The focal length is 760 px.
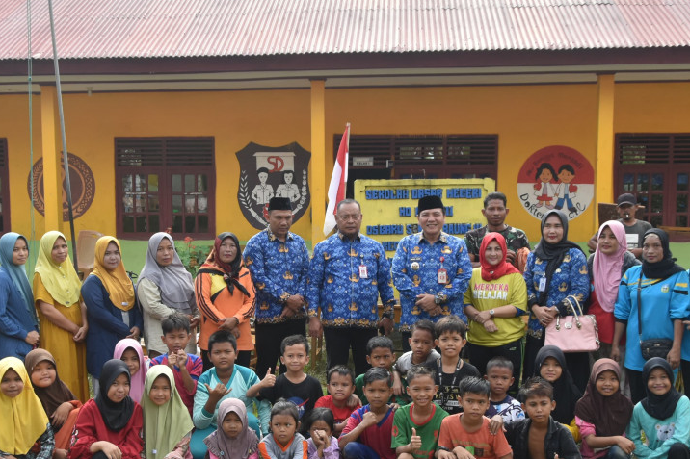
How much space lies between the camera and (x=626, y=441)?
13.2 feet

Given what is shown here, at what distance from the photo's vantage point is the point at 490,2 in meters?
9.85

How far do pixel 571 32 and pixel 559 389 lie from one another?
5504 millimetres

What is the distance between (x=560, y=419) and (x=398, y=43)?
17.3 ft

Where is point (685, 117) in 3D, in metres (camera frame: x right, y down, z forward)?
(4.31, -1.41, 10.07)

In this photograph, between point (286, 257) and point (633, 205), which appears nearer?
point (286, 257)

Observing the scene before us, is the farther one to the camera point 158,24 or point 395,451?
point 158,24

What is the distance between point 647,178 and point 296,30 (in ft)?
16.2

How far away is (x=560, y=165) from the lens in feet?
33.3

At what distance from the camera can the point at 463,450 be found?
3.87 metres

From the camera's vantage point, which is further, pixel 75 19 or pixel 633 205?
pixel 75 19

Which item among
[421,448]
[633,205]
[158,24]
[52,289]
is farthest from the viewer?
[158,24]

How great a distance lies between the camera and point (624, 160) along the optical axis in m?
10.2

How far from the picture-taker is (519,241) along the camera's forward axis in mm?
5981

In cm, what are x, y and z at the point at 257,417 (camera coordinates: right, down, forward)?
(-51, 110, 443)

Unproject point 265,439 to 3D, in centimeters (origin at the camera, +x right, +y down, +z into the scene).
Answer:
(-43, 114, 409)

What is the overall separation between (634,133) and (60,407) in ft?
27.1

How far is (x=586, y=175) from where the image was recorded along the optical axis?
1008 centimetres

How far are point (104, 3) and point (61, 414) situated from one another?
24.6 feet

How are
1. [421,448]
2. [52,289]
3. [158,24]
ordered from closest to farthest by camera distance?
[421,448], [52,289], [158,24]

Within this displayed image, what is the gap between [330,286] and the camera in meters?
5.06

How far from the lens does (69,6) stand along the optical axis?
1019 cm

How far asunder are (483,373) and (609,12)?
19.7 feet
